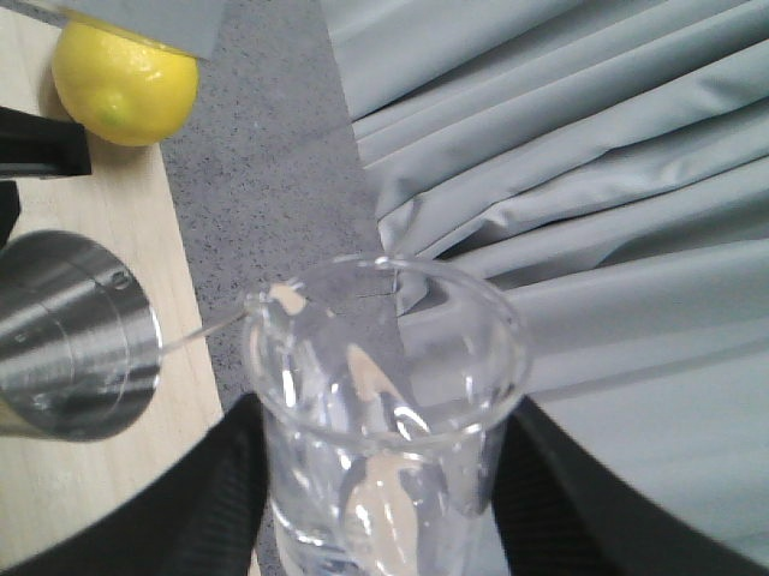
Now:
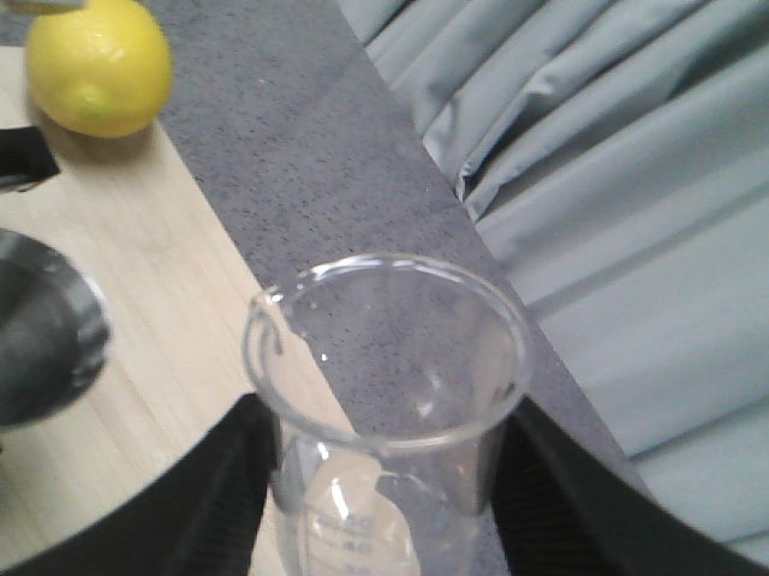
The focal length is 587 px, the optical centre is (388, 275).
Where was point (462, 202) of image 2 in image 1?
[394, 293]
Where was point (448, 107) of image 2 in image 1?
[410, 204]
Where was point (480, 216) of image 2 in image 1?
[405, 311]
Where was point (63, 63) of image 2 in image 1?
[103, 65]
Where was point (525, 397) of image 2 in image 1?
on the gripper
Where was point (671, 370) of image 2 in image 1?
hidden
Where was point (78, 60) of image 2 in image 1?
[119, 69]
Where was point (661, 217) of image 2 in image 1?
[564, 363]
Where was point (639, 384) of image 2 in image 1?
hidden
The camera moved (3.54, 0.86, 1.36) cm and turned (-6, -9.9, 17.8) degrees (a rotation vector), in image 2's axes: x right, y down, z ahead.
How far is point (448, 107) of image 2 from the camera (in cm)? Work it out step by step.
Match in image 1: (410, 204)
Lens distortion: small
Corrected for the turn = (410, 204) rotated by (6, 9.9, -17.8) degrees = (479, 120)
Parallax in x = 479 - 448 = 31 px
Pixels from centre = 479 - 388 = 91 px
Depth = (focal length * move right - pixels from centre * move ahead) / parallax = (587 * 3.54 - 91 * 1.36) / 31 = (2077.98 - 123.76) / 31 = 1954.22 / 31 = 63.0 cm
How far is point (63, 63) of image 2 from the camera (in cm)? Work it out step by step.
Match in image 1: (103, 65)
Lens distortion: small
Corrected for the turn = (103, 65) rotated by (6, 9.9, -17.8) degrees = (155, 92)
Parallax in x = 155 - 63 = 92 px
Pixels from centre = 155 - 388 = -233 px
Depth = (focal length * move right - pixels from centre * move ahead) / parallax = (587 * 3.54 - (-233) * 1.36) / 92 = (2077.98 - (-316.88)) / 92 = 2394.86 / 92 = 26.0 cm
